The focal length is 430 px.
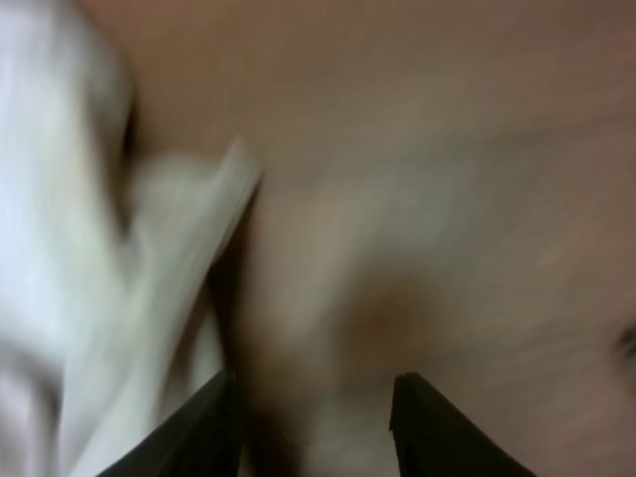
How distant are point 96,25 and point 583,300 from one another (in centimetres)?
29.5

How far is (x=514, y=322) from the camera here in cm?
19.4

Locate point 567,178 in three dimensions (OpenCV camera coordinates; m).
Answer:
(0.114, -0.028, 0.195)

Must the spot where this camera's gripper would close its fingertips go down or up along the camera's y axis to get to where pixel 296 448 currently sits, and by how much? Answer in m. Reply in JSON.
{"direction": "down", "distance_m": 0.066}

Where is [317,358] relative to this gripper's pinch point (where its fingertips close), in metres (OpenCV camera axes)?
(0.000, 0.023, 0.113)

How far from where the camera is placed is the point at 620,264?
188 millimetres

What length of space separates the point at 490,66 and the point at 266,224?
0.437ft

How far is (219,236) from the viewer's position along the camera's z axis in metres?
0.219

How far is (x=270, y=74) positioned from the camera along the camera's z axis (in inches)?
8.86

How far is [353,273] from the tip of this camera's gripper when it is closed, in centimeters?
11.6

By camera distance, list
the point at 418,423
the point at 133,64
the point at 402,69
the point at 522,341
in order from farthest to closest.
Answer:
1. the point at 133,64
2. the point at 402,69
3. the point at 522,341
4. the point at 418,423

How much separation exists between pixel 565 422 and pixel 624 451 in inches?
0.99

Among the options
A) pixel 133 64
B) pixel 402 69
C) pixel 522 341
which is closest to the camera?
pixel 522 341

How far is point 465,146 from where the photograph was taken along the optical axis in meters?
0.204

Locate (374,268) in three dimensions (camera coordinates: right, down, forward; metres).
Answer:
(0.027, 0.014, 0.207)

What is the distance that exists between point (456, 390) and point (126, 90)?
23.2 centimetres

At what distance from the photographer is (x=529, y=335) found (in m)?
0.192

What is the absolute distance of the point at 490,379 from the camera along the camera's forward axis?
7.61 inches

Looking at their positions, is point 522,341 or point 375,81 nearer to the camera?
point 522,341

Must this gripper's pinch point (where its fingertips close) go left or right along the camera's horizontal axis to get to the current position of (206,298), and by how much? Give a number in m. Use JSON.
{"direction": "left", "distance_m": 0.055}

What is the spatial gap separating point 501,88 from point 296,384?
0.173 m

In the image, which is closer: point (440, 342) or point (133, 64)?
point (440, 342)

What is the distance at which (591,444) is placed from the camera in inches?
7.23

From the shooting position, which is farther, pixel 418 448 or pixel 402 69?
pixel 402 69

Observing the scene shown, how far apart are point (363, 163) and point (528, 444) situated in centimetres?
14.7

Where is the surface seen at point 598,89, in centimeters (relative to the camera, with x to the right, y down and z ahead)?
(12.9, -6.9, 19.6)

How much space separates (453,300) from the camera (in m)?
0.199
